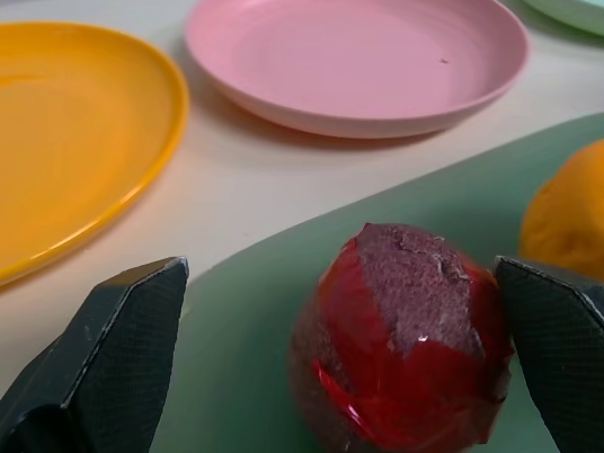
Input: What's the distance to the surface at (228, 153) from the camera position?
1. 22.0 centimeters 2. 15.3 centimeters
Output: 1
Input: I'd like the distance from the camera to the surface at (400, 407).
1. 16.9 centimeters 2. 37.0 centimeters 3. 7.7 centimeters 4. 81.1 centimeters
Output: 3
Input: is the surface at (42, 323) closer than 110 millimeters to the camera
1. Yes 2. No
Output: 2
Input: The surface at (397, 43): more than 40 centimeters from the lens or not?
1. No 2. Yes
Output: 1
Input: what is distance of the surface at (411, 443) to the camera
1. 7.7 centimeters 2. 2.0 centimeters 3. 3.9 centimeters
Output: 1
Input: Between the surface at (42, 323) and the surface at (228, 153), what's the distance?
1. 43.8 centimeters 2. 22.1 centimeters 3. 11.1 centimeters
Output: 3
